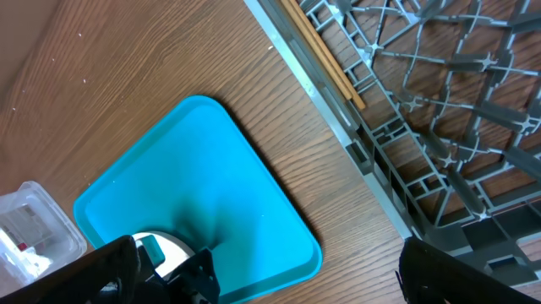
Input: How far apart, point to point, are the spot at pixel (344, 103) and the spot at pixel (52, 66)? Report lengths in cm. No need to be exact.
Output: About 48 cm.
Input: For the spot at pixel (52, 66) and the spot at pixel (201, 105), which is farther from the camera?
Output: The spot at pixel (52, 66).
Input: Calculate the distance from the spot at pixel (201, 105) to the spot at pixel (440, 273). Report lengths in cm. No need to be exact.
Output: About 35 cm.
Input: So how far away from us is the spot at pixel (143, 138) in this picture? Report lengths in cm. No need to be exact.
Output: About 41 cm.
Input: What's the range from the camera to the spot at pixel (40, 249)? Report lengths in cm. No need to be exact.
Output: About 51 cm.
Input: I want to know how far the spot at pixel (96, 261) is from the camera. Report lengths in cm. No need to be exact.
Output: About 7 cm.
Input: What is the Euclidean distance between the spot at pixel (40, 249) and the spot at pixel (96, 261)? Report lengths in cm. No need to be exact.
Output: About 60 cm.
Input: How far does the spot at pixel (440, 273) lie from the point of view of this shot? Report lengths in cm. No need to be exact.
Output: About 7 cm.
